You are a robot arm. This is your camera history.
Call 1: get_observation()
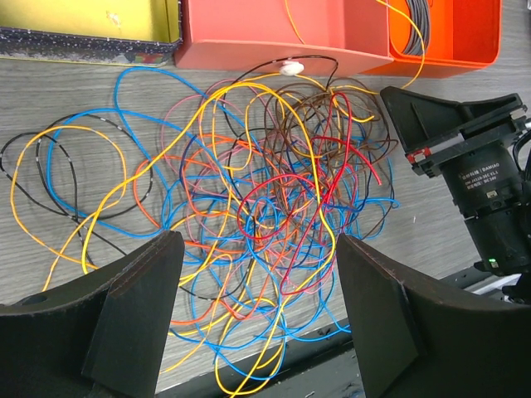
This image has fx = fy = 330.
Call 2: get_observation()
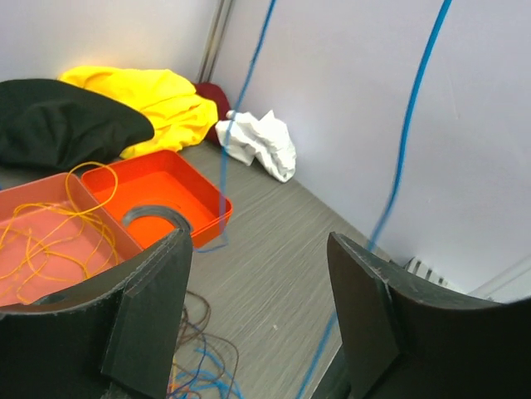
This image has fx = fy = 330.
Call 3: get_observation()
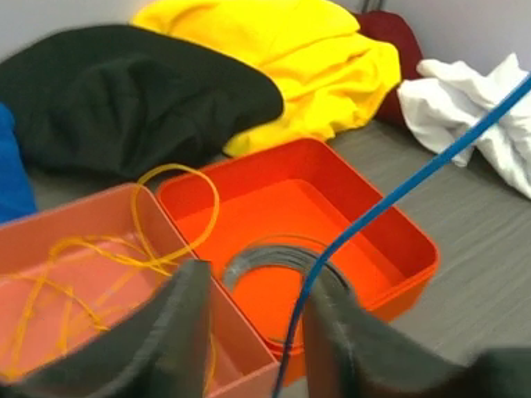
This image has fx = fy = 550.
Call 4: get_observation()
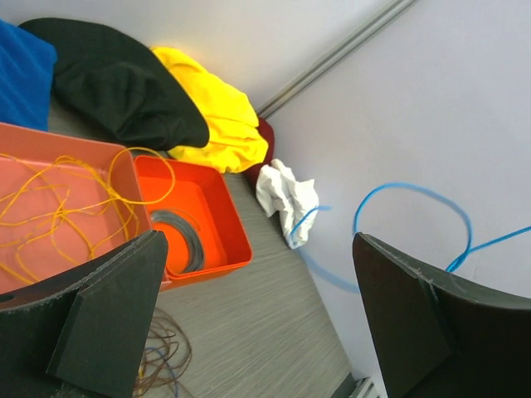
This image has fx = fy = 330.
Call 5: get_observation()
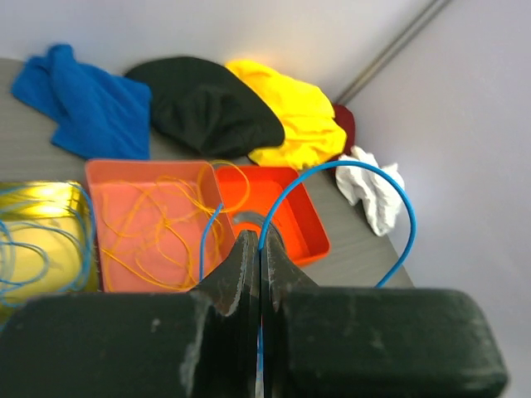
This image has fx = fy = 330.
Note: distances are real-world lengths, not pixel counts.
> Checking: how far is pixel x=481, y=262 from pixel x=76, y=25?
approx. 86.0 centimeters
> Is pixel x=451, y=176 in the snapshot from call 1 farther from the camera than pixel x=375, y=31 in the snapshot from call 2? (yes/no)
no
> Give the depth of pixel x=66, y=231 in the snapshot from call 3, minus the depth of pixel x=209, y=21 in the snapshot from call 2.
-37.4 centimeters
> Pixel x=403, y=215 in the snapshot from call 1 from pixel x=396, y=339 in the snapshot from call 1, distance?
approx. 35.7 centimeters
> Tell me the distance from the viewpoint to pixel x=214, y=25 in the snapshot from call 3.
approx. 62.3 centimeters
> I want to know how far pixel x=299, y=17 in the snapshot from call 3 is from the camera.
approx. 64.9 centimeters
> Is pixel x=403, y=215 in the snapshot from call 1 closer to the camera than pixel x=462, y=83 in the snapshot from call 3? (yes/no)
yes
